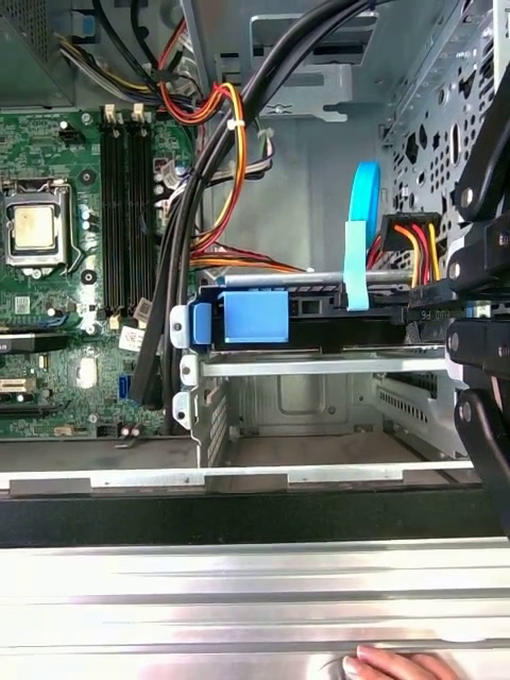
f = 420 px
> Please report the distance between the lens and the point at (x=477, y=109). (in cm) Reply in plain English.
I'd estimate 19.2 centimetres.
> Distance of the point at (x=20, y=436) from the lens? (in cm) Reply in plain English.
That's 31.5 centimetres.
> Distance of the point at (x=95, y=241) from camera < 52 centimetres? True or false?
true
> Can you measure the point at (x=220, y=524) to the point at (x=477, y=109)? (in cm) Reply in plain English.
Approximately 21.3 centimetres.
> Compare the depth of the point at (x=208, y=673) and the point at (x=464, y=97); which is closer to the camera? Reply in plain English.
Going with the point at (x=464, y=97).
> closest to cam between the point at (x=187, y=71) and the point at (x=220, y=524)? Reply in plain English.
The point at (x=220, y=524), it seems.
